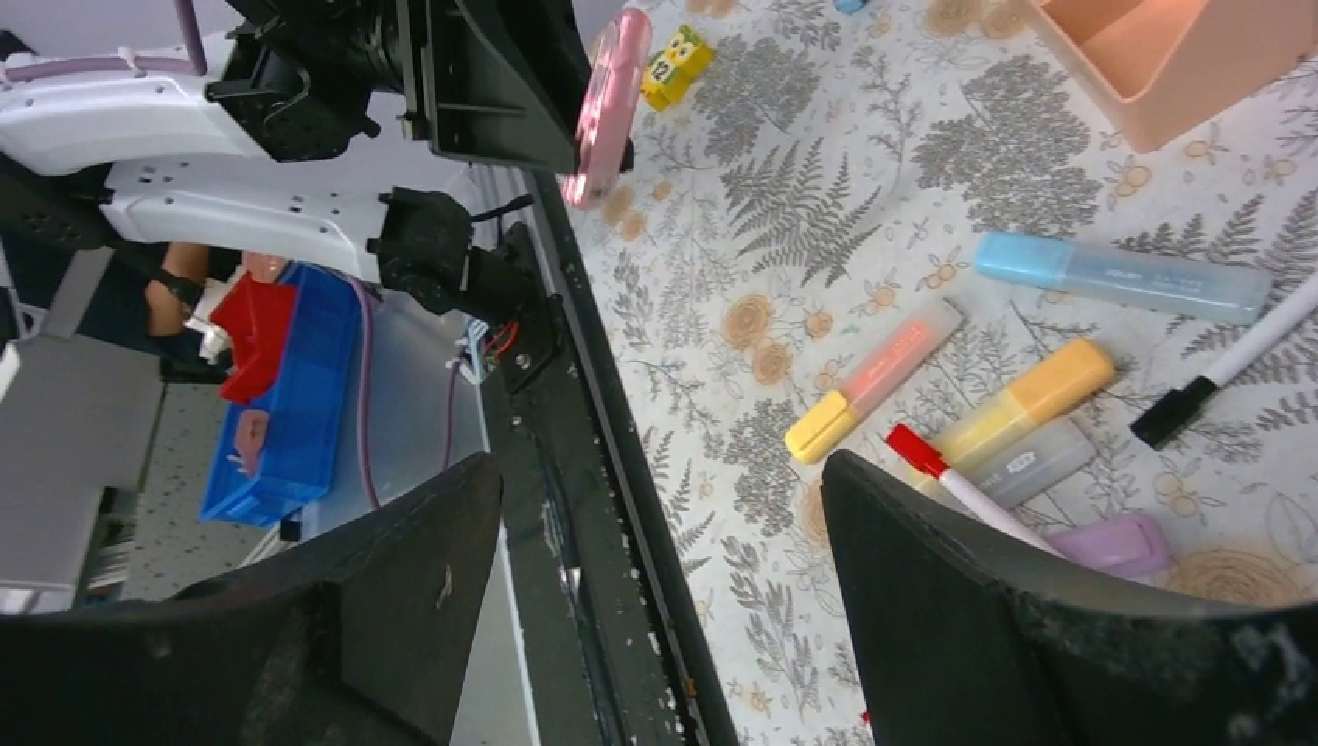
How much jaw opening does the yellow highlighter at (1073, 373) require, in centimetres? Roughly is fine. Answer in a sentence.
The yellow highlighter at (1073, 373) measures 2 cm across.
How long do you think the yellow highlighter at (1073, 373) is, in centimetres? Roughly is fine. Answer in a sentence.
Measured end to end, the yellow highlighter at (1073, 373) is approximately 8 cm.
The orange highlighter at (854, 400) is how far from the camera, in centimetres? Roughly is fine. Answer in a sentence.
From the look of it, the orange highlighter at (854, 400) is 37 cm from the camera.
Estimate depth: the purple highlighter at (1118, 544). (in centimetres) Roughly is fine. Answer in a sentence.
The purple highlighter at (1118, 544) lies at roughly 26 cm from the camera.
